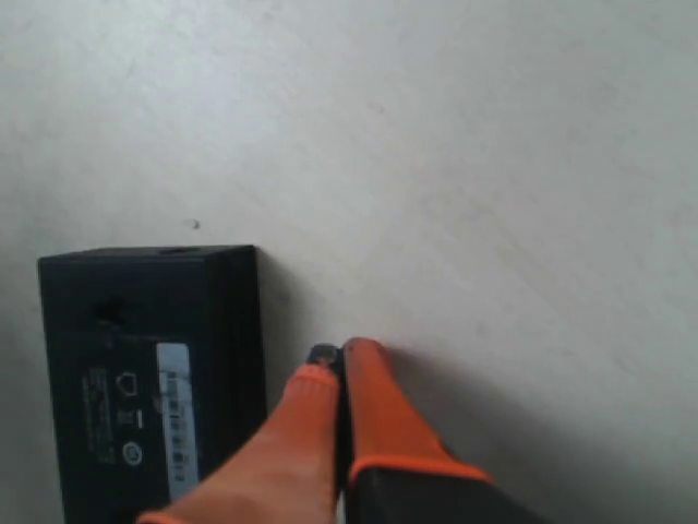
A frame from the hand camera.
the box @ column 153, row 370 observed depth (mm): 125
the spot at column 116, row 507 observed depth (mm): 133
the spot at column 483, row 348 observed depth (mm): 121
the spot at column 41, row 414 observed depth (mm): 178
